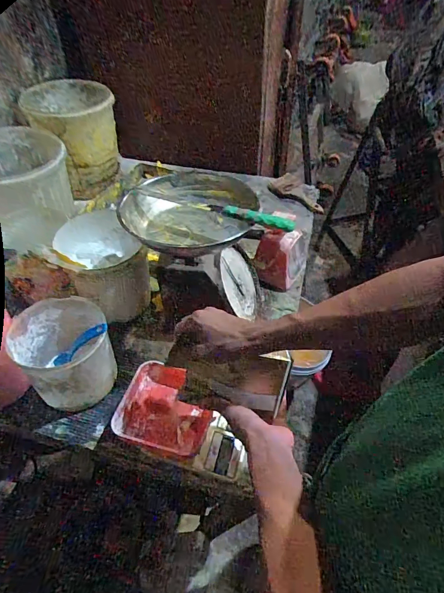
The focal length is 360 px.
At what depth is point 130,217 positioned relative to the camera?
25.05 inches

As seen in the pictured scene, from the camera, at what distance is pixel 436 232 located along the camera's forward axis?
5.578ft

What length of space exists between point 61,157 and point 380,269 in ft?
5.159

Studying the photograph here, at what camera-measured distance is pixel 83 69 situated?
104.6 cm

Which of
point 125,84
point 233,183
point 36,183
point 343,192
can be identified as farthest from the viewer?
point 343,192

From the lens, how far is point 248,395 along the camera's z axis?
50.7 cm

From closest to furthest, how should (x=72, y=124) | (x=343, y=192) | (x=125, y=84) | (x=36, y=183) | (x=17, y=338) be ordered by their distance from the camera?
(x=17, y=338) < (x=36, y=183) < (x=72, y=124) < (x=125, y=84) < (x=343, y=192)

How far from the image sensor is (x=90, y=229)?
810mm

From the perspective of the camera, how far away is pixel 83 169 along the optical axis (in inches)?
41.50

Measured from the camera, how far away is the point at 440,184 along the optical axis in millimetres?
1484

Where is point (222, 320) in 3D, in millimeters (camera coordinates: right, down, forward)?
(1, 32, 467)

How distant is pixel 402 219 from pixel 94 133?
1416mm

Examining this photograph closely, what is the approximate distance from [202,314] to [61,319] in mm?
343

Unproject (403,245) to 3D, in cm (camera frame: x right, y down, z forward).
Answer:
(92.0, -25.7, 180.4)

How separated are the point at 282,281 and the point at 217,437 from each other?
415 mm

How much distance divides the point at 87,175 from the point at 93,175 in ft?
0.057

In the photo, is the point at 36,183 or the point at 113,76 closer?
the point at 36,183

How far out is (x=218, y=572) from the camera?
816 mm

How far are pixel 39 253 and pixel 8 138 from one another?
0.485m

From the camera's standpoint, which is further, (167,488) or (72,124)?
(72,124)

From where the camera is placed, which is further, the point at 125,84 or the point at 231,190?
the point at 125,84

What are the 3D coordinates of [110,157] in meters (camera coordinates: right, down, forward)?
(-0.339, -0.421, 1.080)

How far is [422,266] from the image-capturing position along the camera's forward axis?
0.366 metres
